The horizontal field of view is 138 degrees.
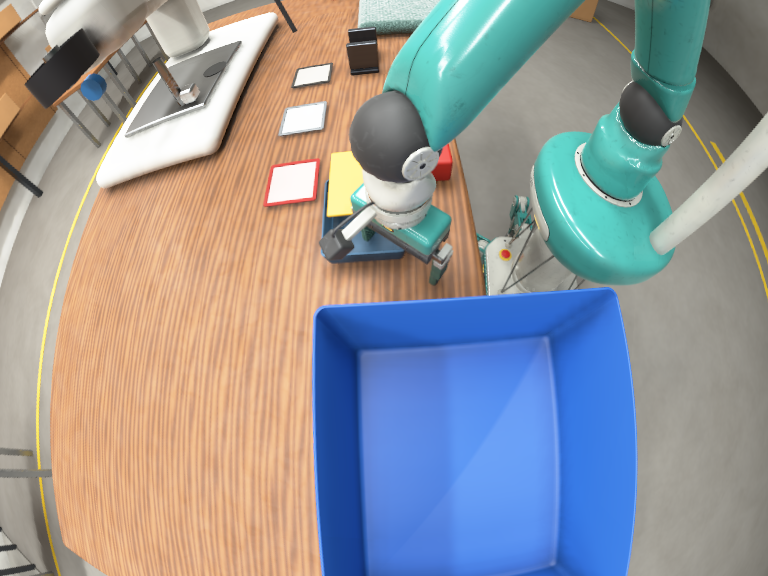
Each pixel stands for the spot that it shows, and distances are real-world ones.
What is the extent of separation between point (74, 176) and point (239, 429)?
3.63m

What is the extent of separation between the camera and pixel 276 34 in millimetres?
793

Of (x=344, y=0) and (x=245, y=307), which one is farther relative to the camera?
(x=344, y=0)

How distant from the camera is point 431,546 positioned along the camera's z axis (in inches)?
12.60

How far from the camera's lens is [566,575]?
25.0 cm

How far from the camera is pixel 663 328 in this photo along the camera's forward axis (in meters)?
1.18

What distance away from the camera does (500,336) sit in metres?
0.40

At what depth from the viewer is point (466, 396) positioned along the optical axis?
389 millimetres

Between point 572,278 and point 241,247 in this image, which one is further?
point 572,278

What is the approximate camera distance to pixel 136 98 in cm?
233.8

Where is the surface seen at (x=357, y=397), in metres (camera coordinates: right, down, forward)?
(-0.034, 0.142, 0.396)

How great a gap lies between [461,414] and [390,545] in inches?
8.10

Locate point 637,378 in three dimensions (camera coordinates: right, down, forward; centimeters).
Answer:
(118.1, 42.2, 111.8)

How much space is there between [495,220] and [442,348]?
1192 millimetres

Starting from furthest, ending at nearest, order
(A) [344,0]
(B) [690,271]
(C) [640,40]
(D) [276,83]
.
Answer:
(B) [690,271] > (A) [344,0] > (D) [276,83] > (C) [640,40]

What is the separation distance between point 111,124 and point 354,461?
13.105 ft

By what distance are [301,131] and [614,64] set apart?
3374 millimetres

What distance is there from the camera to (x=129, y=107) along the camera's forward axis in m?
2.29

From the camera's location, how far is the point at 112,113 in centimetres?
233.5

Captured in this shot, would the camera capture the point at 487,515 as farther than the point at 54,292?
No

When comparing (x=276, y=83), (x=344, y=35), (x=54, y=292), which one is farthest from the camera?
(x=54, y=292)

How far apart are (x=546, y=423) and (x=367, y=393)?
0.25 meters

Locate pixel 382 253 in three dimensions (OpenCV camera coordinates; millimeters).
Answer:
(-2, -47, 436)
